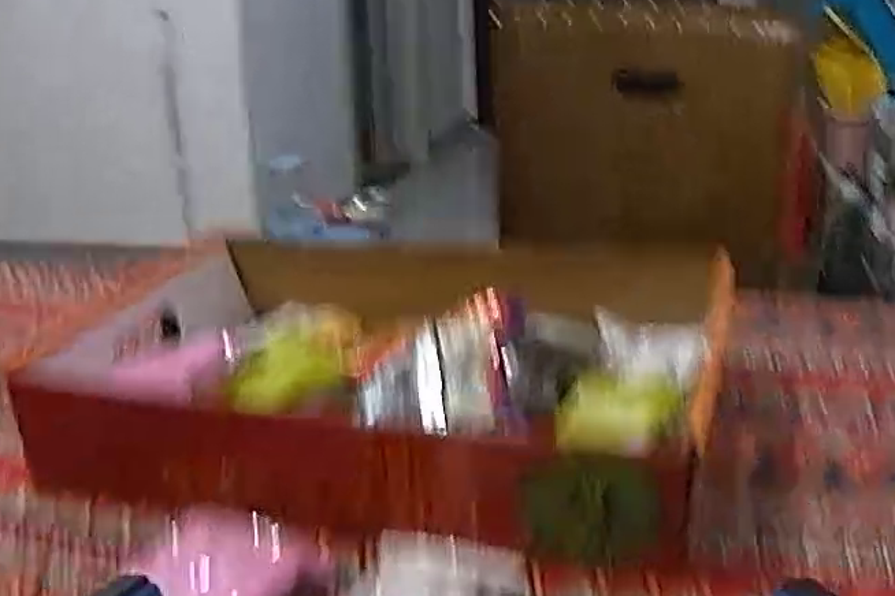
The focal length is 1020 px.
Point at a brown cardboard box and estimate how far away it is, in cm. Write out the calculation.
Position in the image: (645, 119)
Opposite edges: (495, 129), (795, 147)
Span in pixels = √((795 − 495)² + (147 − 129)²) = 301 px
Actual span ≈ 37.8 cm
Distance from the camera = focal length × actual span ÷ span in pixels = 1020 × 37.8 ÷ 301 = 128.1 cm
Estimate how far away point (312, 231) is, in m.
3.110
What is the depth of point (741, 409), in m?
0.547
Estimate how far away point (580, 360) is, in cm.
54.7
